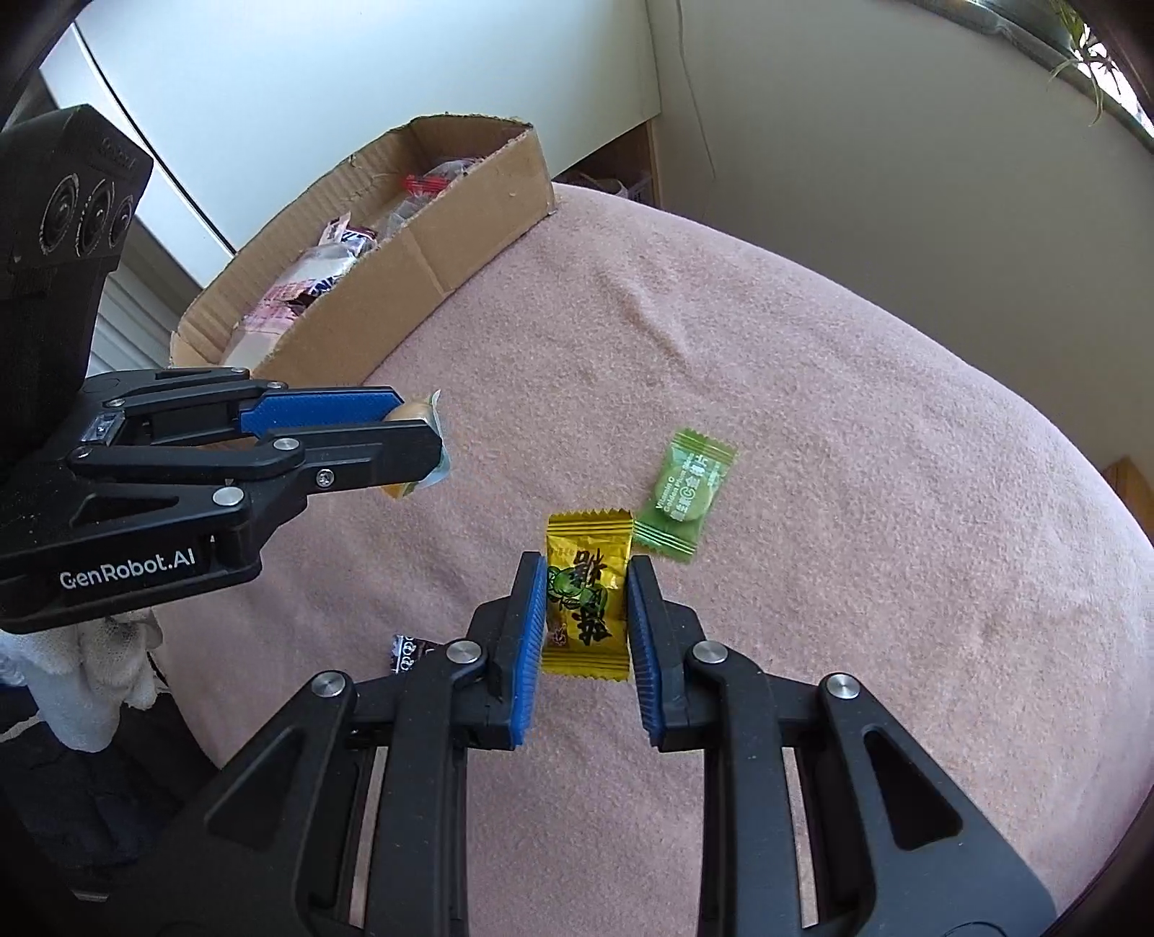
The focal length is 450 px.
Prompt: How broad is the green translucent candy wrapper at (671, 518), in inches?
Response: About 0.9 in

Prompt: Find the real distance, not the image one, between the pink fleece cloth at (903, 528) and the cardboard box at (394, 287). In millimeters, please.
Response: About 256 mm

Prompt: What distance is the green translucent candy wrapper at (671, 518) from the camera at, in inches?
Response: About 6.3 in

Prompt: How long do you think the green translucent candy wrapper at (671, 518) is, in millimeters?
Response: About 46 mm

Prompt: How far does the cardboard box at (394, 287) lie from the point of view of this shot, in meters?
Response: About 0.202 m

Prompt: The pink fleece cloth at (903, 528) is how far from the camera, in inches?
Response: About 5.5 in

